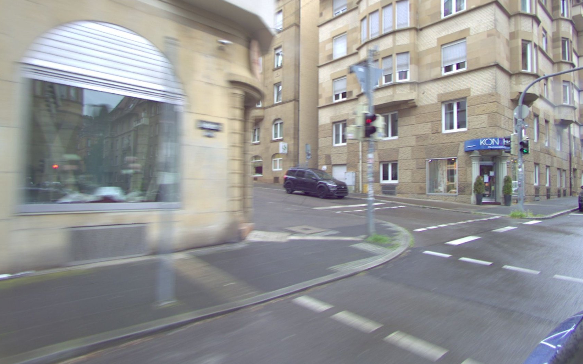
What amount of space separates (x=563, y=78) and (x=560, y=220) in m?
19.3

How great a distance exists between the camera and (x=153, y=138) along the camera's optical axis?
6321 millimetres

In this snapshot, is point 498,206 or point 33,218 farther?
point 498,206

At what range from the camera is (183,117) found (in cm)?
619

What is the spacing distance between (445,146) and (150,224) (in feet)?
59.6

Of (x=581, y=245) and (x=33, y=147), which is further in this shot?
(x=581, y=245)

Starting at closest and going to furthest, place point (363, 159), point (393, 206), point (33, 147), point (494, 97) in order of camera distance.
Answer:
point (33, 147) → point (393, 206) → point (494, 97) → point (363, 159)

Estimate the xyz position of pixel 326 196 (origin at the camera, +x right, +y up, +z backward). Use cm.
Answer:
(193, -75, -1917)

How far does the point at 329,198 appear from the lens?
19.4 meters

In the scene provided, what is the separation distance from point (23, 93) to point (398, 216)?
11299 millimetres

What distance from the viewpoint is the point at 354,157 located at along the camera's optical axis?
2453cm

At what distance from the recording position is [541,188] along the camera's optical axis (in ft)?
75.3

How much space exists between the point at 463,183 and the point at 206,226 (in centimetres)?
1678

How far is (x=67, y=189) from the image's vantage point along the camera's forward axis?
16.6 ft

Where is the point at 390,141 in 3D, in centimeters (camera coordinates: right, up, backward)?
(646, 256, -2246)

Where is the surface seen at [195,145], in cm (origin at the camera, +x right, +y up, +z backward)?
(-182, 66, -636)

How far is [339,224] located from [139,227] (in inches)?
219

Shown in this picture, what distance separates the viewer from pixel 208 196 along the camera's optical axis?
6.54 metres

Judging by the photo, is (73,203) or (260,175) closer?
(73,203)

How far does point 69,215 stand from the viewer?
4.95 meters

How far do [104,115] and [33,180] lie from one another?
4.77ft

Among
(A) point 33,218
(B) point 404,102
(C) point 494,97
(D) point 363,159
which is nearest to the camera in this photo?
(A) point 33,218

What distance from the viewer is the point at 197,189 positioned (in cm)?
637
